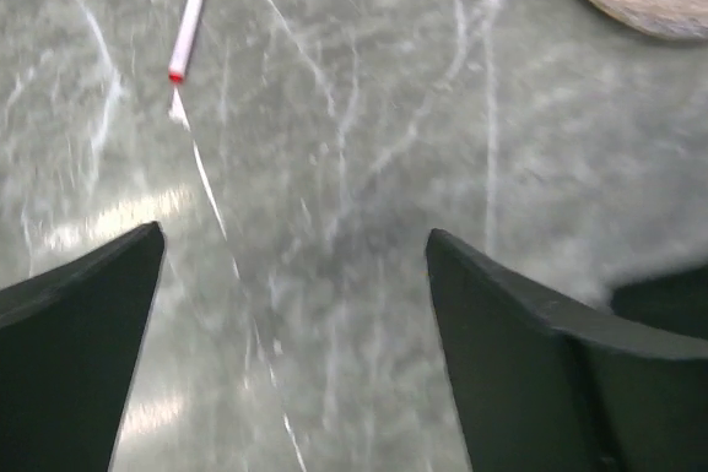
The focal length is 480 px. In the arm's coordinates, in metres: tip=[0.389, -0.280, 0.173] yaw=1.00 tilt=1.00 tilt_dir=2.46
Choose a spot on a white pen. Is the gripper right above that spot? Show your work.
White pen: at (177, 66)
Where the gripper would land: (263, 236)
Error right in the image ~ -0.056 m
Error up in the image ~ 0.103 m
Image right, in the arm's axes = (cos(yaw), sin(yaw)) = (cos(1.00), sin(1.00)) = (0.540, 0.841)
Image up, in the arm's axes = (-sin(yaw), cos(yaw)) = (-0.841, 0.540)
Move = error right * image right + error up * image up = -0.056 * (0.540, 0.841) + 0.103 * (-0.841, 0.540) = (-0.117, 0.009) m
Goal = tip + move = (0.389, -0.280) + (-0.117, 0.009) = (0.272, -0.271) m
Distance to move = sqrt((-0.117)**2 + 0.009**2) = 0.117 m
Lined up (within 0.02 m)? 0.117 >= 0.02, so no
